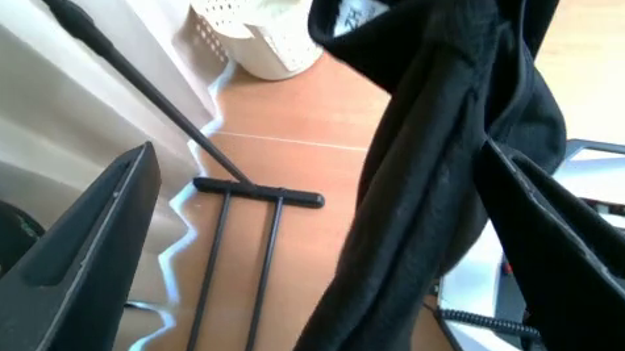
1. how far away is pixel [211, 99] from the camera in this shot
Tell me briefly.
Looking through the camera, pixel [211, 99] is about 1.297 m away.
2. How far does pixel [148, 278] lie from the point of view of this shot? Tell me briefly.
The camera's distance to pixel [148, 278] comes out to 1.119 m.
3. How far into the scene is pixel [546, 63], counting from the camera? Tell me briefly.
The distance from the camera to pixel [546, 63] is 1.209 m.
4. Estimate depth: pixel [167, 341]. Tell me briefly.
The depth of pixel [167, 341] is 1.164 m.
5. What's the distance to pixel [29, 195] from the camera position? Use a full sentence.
The estimated depth of pixel [29, 195] from the camera is 0.686 m.
